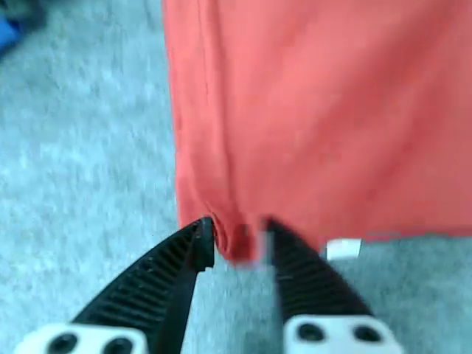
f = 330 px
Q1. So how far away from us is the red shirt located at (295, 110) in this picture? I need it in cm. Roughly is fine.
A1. Looks like 15 centimetres.

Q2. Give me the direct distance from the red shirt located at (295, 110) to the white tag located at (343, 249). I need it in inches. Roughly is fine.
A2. Estimated: 3 inches.

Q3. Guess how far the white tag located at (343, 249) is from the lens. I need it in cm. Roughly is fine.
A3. Around 16 centimetres.

